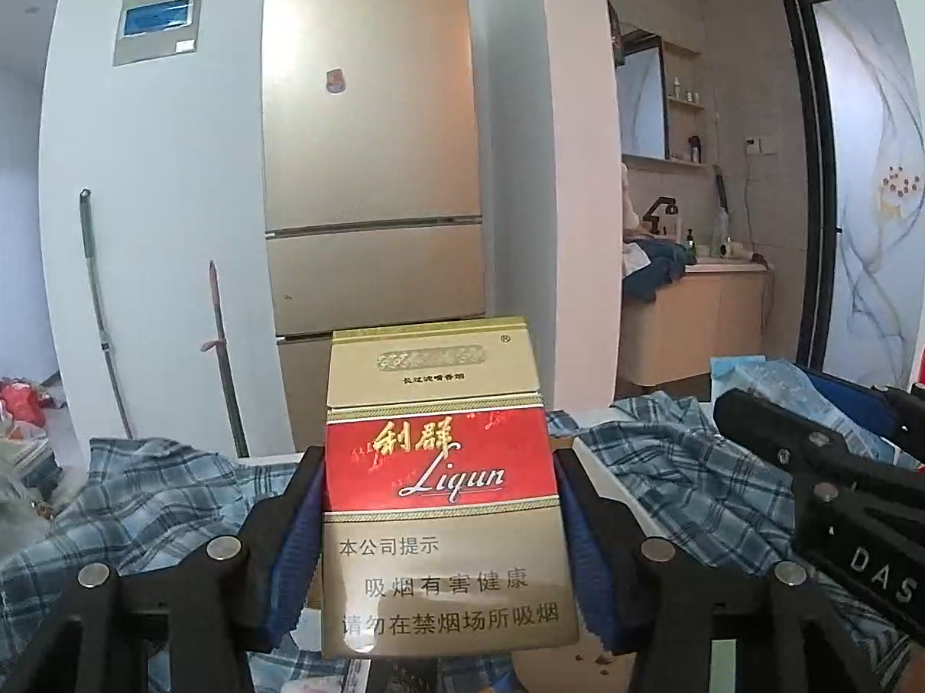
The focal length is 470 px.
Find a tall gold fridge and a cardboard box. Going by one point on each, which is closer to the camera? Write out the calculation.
Tall gold fridge: pixel (371, 145), depth ≈ 102.5 cm
Cardboard box: pixel (443, 532), depth ≈ 9.9 cm
Depths: 9.9 < 102.5
Closer: cardboard box
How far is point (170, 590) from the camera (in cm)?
6.1
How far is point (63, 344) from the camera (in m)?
1.32
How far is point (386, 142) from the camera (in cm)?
103.4
